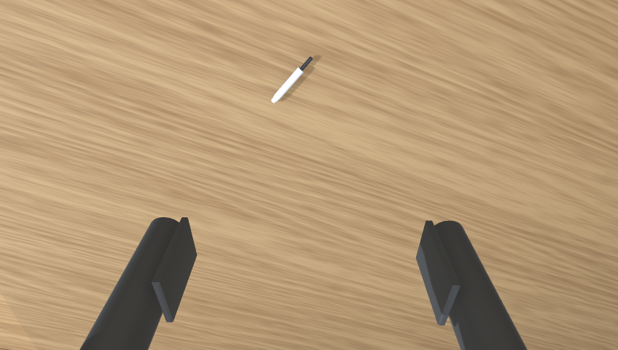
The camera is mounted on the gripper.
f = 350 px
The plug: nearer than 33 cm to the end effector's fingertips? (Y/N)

Y.

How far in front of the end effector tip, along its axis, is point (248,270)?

23.6 cm.

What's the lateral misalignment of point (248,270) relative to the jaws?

8.5 cm to the left.

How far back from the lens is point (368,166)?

37.4 cm.

